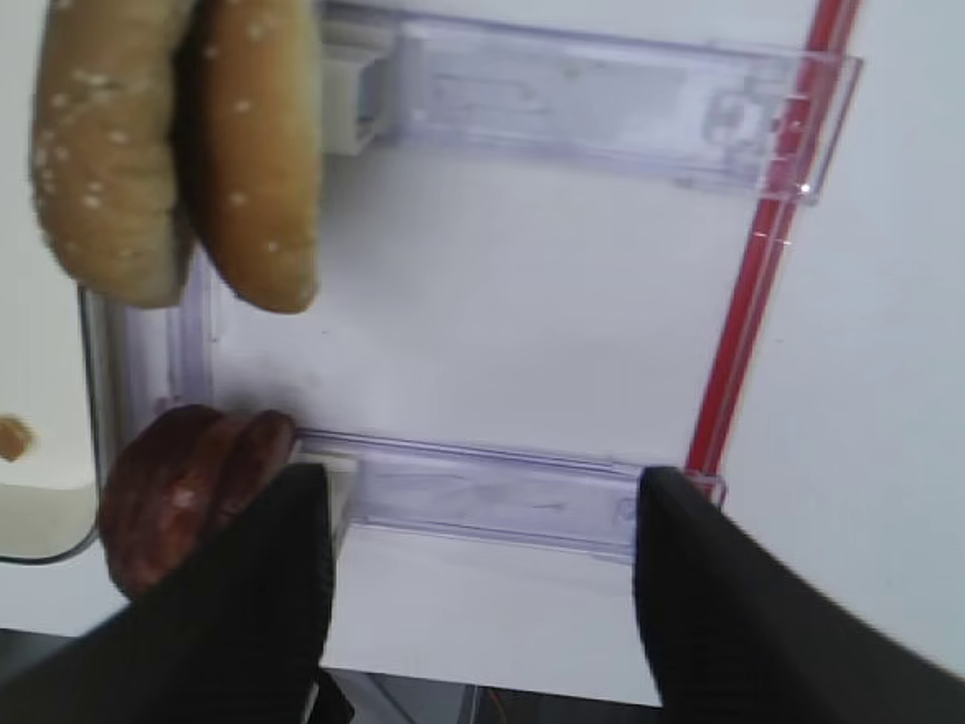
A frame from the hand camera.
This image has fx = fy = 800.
Input: After a 0.05 meters push forward along its pointing axis, is the end effector still shy of the red strip? Write 1 for yes and 0 for no.
Output: 1
Input: Which way is the red strip from the gripper, left or right?
Output: right
